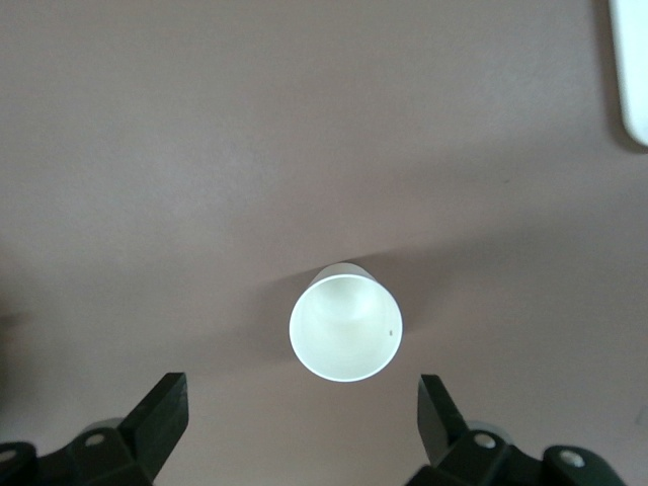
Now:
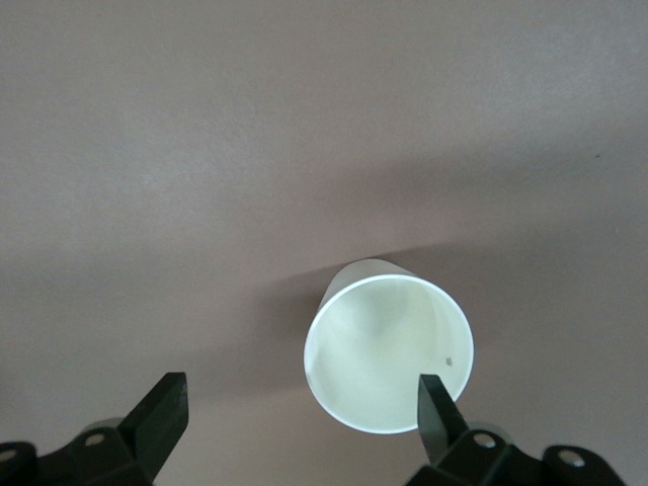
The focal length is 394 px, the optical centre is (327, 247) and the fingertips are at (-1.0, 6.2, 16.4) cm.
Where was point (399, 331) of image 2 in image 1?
[362, 315]
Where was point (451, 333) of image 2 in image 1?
[391, 313]
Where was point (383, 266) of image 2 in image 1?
[347, 268]
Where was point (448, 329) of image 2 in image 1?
[390, 311]
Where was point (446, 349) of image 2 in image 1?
[389, 325]
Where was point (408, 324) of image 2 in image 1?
[368, 310]
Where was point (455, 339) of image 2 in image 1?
[393, 317]
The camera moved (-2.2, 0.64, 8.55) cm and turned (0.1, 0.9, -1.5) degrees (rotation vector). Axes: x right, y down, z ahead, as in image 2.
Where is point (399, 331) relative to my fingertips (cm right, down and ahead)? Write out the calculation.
Same point in image 1: (362, 315)
Lens distortion: small
Without the rotation = (362, 315) rotated by (-0.1, -0.9, 1.5) degrees = (354, 316)
Shift in x = 354 - 399 = -45 px
Pixels from centre = 354 - 327 = 27 px
Depth = (focal length * move right - pixels from centre * move ahead) / shift = (394 * (-2.2) - 27 * 8.55) / (-45) = (-866.8 - 230.85) / (-45) = -1097.65 / (-45) = 24.4 cm
Right of the camera = (x - centre x) * depth / focal length = (399 - 327) * 24.4 / 394 = 4.5 cm
Down from the camera = (y - centre y) * depth / focal length = (331 - 247) * 24.4 / 394 = 5.2 cm
From the fingertips = (right, down, depth) - fingertips = (4.5, 5.2, 24.4) - (-1.0, 6.2, 16.4) = (5.5, -1.0, 8.0) cm
Would closing now pinch that exact spot? no
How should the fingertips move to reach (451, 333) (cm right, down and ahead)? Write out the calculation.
Same point in image 1: (391, 313)
Lens distortion: small
Without the rotation = (391, 313) rotated by (-0.1, -0.9, 1.5) degrees = (383, 315)
Shift in x = 383 - 451 = -68 px
Pixels from centre = 383 - 327 = 56 px
Depth = (focal length * move right - pixels from centre * move ahead) / shift = (394 * (-2.2) - 56 * 8.55) / (-68) = (-866.8 - 478.8) / (-68) = -1345.6 / (-68) = 19.8 cm
Right of the camera = (x - centre x) * depth / focal length = (451 - 327) * 19.8 / 394 = 6.2 cm
Down from the camera = (y - centre y) * depth / focal length = (333 - 247) * 19.8 / 394 = 4.3 cm
From the fingertips = (right, down, depth) - fingertips = (6.2, 4.3, 19.8) - (-1.0, 6.2, 16.4) = (7.2, -1.9, 3.4) cm
Would closing now pinch that exact spot? no
